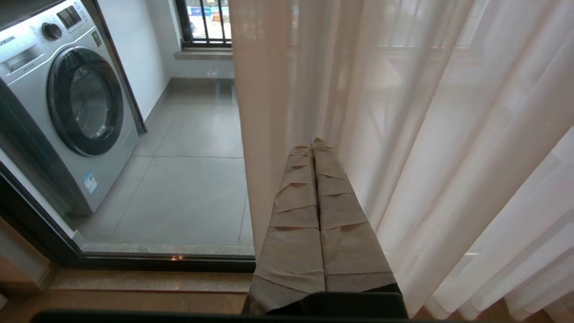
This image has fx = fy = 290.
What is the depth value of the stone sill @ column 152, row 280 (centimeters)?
Approximately 111.8 centimeters.
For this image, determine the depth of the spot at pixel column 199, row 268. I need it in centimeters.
Its depth is about 115.3 centimeters.
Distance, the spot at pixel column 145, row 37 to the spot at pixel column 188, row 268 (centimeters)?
I get 129.8 centimeters.
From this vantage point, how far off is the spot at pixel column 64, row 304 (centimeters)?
It's 104.8 centimeters away.
